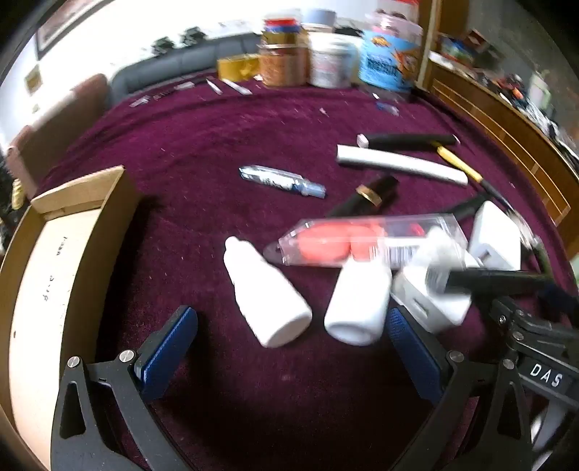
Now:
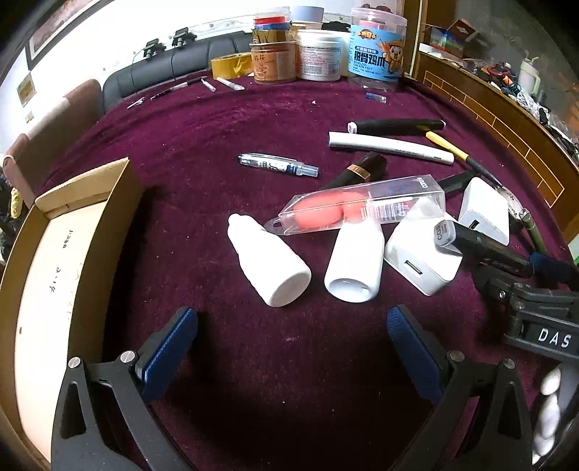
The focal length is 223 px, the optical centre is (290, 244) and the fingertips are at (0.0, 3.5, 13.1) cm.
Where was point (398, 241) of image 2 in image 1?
[406, 276]
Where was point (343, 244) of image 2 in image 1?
[347, 283]
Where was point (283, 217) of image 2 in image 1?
[285, 243]
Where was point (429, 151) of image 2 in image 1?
[441, 170]
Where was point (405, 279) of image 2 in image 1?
[411, 316]
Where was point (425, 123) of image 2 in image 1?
[438, 139]
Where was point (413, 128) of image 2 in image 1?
[425, 144]
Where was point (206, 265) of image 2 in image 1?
[201, 291]
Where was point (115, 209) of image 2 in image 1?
[109, 218]
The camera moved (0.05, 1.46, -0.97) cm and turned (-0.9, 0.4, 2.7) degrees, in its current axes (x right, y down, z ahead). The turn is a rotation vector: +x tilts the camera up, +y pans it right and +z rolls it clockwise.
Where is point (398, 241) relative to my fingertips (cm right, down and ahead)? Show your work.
In image 1: (406, 276)
Lens distortion: too large to triangulate
Depth by eye ≈ 11.2 cm
Right of the camera ≈ 5.9 cm
Down from the camera ≈ -0.2 cm
Offset = (right, down, depth) - fingertips = (5.9, -0.2, 11.2) - (0.0, 3.5, 13.1) = (5.9, -3.7, -1.9) cm
Between the fingers? no
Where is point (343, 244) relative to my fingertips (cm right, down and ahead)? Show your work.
In image 1: (347, 283)
Lens distortion: small
With the camera's turn undone = (347, 283) rotated by (0.9, -0.4, -2.7) degrees = (347, 277)
Disparity in y = 277 - 244 = 33 px
Pixels from centre = 277 - 244 = 33 px
Depth = (focal length * move down - pixels from centre * move ahead) / disparity = (223 * 1.46 - 33 * (-0.97)) / 33 = (325.58 - (-32.01)) / 33 = 357.59 / 33 = 10.8 cm
Right of the camera = (x - centre x) * depth / focal length = (343 - 290) * 10.8 / 223 = 2.6 cm
Down from the camera = (y - centre y) * depth / focal length = (244 - 244) * 10.8 / 223 = 0.0 cm
Offset = (right, down, depth) - fingertips = (2.6, 0.0, 10.8) - (0.0, 3.5, 13.1) = (2.6, -3.5, -2.3) cm
Between the fingers? no
